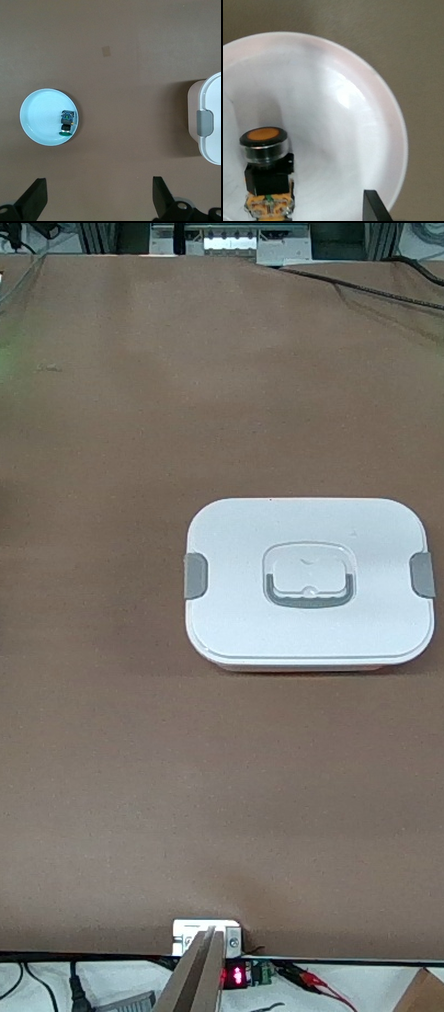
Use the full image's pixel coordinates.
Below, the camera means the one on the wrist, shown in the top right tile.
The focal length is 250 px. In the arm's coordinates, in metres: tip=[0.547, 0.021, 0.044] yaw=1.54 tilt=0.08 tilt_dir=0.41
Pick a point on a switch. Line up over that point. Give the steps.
Switch: pixel (266, 171)
Going straight down, the gripper lands at: (291, 185)
Offset right in the image ~ -0.017 m
Offset up in the image ~ 0.010 m
Image right, in the arm's axes = (cos(yaw), sin(yaw)) = (cos(1.54), sin(1.54)) = (0.031, 1.000)
Image up, in the arm's axes = (-sin(yaw), cos(yaw)) = (-1.000, 0.031)
Move = offset right * image right + offset up * image up = -0.017 * (0.031, 1.000) + 0.010 * (-1.000, 0.031) = (-0.011, -0.017) m
Goal = tip + move = (0.547, 0.021) + (-0.011, -0.017) = (0.536, 0.004) m
Length of the move = sqrt((-0.011)**2 + (-0.017)**2) = 0.02025 m
Lined up to begin with (within 0.02 m)? 0.02025 >= 0.02, so no
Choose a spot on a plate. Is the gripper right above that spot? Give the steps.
Plate: pixel (358, 110)
Going straight down, the gripper lands at: (291, 185)
Offset right in the image ~ 0.052 m
Offset up in the image ~ 0.049 m
Image right, in the arm's axes = (cos(yaw), sin(yaw)) = (cos(1.54), sin(1.54)) = (0.031, 1.000)
Image up, in the arm's axes = (-sin(yaw), cos(yaw)) = (-1.000, 0.031)
Move = offset right * image right + offset up * image up = 0.052 * (0.031, 1.000) + 0.049 * (-1.000, 0.031) = (-0.047, 0.054) m
Goal = tip + move = (0.547, 0.021) + (-0.047, 0.054) = (0.500, 0.075) m
Length of the move = sqrt((-0.047)**2 + 0.054**2) = 0.072 m
Lined up (within 0.02 m)? 0.072 >= 0.02, so no
